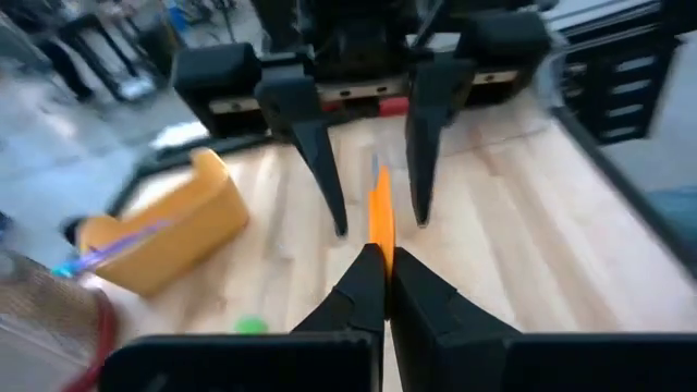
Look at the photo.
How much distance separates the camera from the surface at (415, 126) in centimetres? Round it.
approximately 17 centimetres
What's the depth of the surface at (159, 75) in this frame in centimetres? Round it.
approximately 412 centimetres
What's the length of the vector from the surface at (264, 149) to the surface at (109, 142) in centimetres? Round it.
approximately 343 centimetres
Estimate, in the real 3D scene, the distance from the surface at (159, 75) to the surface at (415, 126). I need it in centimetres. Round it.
approximately 479 centimetres
